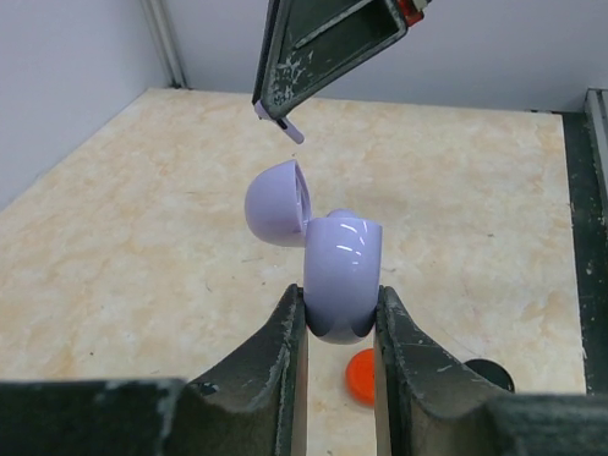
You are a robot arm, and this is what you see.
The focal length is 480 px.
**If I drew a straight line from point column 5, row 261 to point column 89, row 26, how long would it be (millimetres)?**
About 391 mm.

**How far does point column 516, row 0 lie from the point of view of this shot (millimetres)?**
About 663 mm.

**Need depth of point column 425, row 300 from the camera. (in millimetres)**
About 453 mm.

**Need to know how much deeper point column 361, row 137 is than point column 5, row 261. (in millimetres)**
About 108 mm.

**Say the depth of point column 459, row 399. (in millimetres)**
About 66 mm.

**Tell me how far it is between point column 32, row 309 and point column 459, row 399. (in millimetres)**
About 544 mm.

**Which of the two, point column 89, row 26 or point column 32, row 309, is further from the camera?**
Point column 89, row 26.

